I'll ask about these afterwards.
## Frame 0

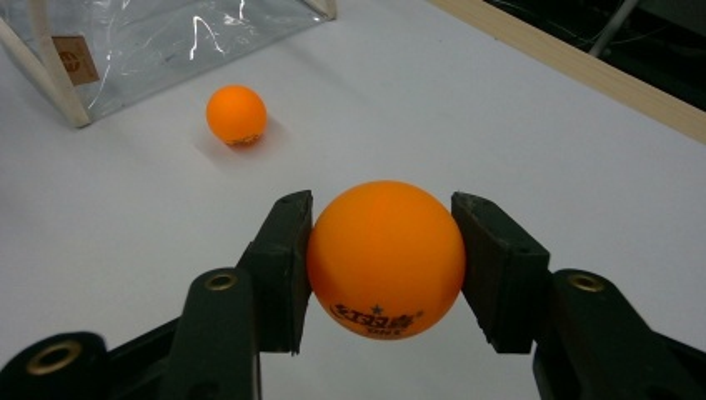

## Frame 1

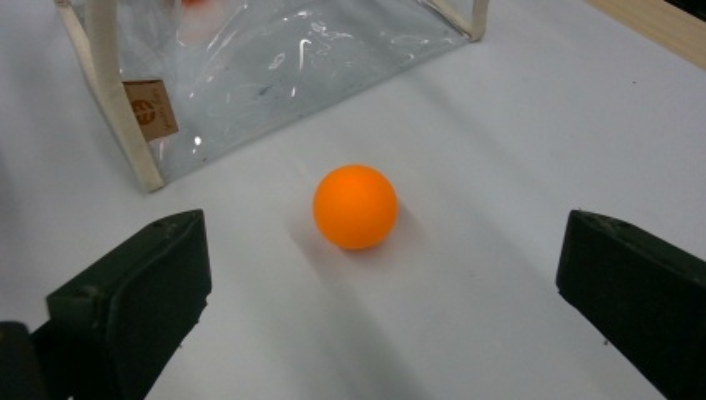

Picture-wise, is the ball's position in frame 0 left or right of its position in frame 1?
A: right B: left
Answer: B
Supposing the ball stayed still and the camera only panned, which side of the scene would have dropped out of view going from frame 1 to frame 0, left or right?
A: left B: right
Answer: A
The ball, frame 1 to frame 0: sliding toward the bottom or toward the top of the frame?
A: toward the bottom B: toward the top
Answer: B
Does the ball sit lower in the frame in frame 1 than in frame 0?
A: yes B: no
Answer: A
